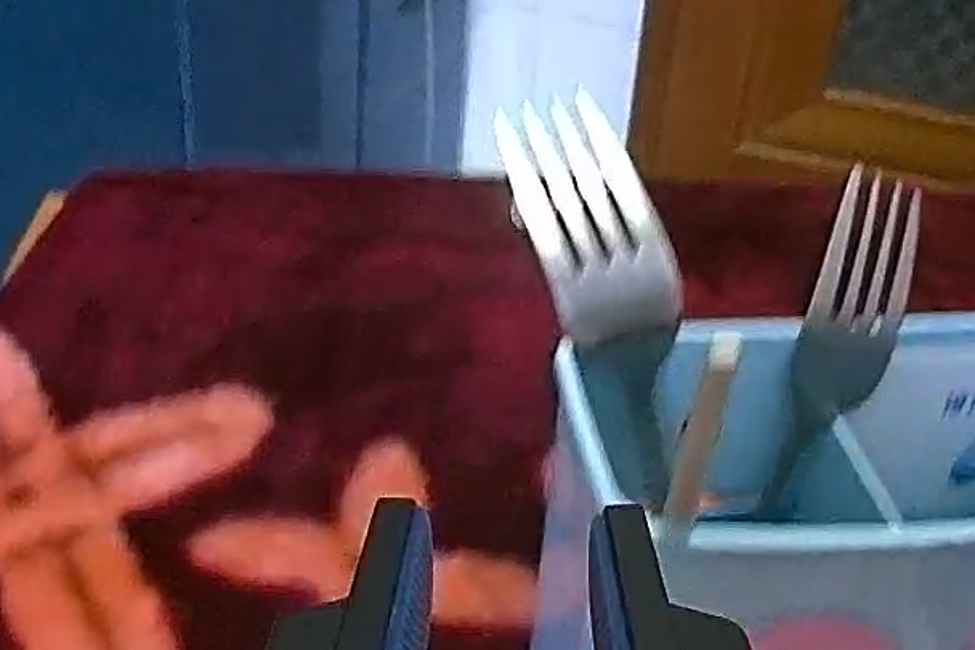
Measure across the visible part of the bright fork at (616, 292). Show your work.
True size ≈ 2.6 cm
Edges: (559, 314), (678, 269)
Size in the image = √((678 - 559)² + (314 - 269)²) = 127 px
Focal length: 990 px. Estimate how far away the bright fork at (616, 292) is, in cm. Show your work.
Depth = focal length · true size / size in the image = 990 · 2.6 / 127 = 20.3 cm
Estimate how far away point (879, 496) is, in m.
0.196
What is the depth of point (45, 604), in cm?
23.9
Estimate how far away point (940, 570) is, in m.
0.162
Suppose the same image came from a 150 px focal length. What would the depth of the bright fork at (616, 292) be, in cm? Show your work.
Depth = focal length · true size / size in the image = 150 · 2.6 / 127 = 3.1 cm
